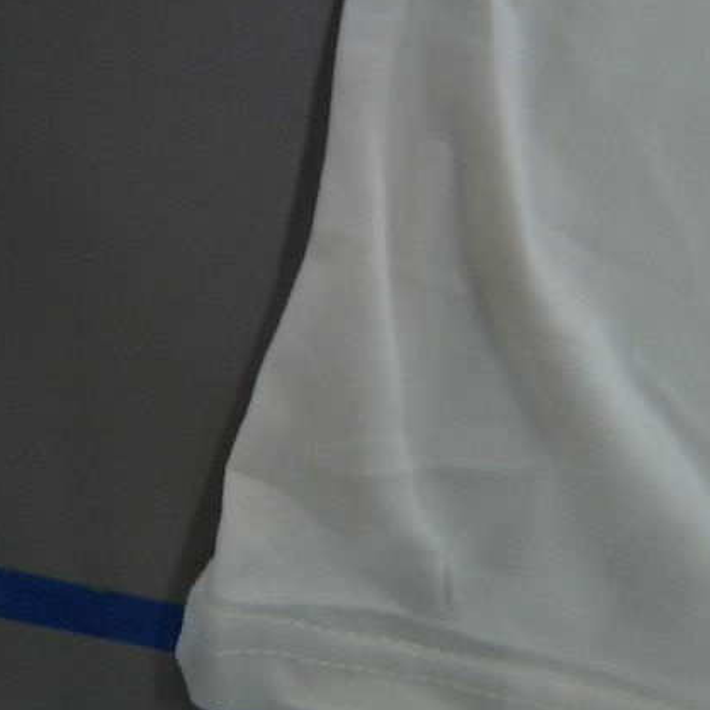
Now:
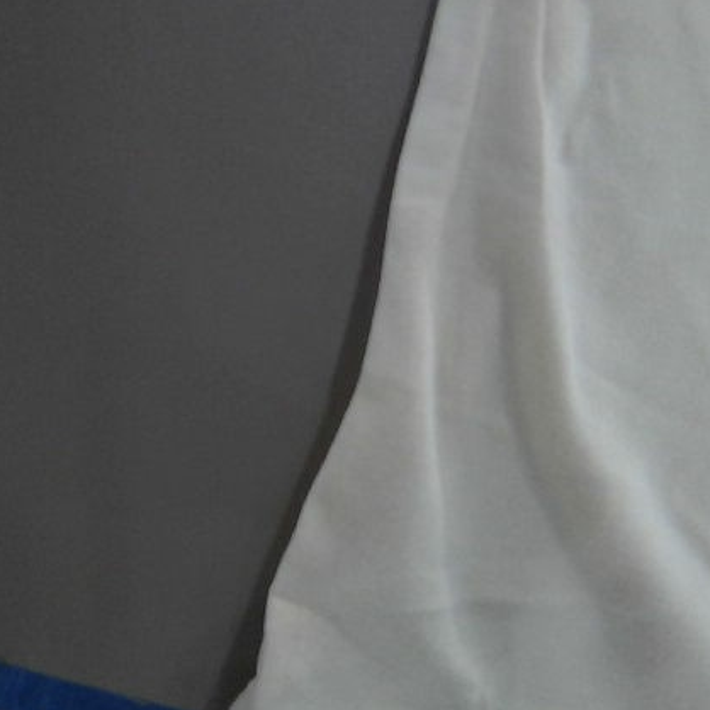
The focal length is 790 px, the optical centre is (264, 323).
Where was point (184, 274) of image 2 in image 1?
[120, 132]
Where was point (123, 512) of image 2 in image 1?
[67, 390]
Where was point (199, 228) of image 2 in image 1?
[134, 81]
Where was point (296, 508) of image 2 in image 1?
[249, 378]
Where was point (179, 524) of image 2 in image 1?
[127, 400]
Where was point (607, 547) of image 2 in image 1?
[567, 407]
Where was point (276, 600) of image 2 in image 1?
[233, 474]
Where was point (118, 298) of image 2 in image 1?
[50, 159]
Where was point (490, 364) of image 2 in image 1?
[443, 220]
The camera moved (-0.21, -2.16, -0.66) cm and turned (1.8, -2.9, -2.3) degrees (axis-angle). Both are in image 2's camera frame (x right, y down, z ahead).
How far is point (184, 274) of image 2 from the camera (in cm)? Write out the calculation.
Same point in image 1: (120, 132)
Lens distortion: small
With the camera's turn undone = (120, 132) rotated by (-1.8, 2.9, 2.3) degrees = (169, 155)
Parallax in y = 155 − 274 = -119 px
Pixels from centre = 155 − 323 = -168 px
Depth = (focal length × move down − pixels from centre × move ahead) / parallax = (790 × (-2.16) − (-168) × (-0.66)) / (-119) = (-1706.4 − 110.88) / (-119) = -1817.28 / (-119) = 15.3 cm
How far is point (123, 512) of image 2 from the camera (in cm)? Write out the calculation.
Same point in image 1: (67, 390)
Lens distortion: small
With the camera's turn undone = (67, 390) rotated by (-1.8, 2.9, 2.3) degrees = (105, 407)
Parallax in y = 407 − 512 = -105 px
Pixels from centre = 407 − 323 = 84 px
Depth = (focal length × move down − pixels from centre × move ahead) / parallax = (790 × (-2.16) − 84 × (-0.66)) / (-105) = (-1706.4 − (-55.44)) / (-105) = -1650.96 / (-105) = 15.7 cm
